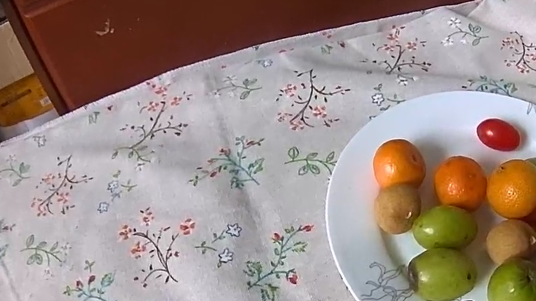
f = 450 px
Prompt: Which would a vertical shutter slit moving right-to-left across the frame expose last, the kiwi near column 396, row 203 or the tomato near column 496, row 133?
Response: The kiwi.

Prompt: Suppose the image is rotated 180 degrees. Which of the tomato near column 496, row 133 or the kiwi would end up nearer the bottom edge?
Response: The tomato.

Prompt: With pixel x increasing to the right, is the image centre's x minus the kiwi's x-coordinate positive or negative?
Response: Negative.

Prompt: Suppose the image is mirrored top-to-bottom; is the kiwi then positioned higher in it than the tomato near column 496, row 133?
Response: Yes.

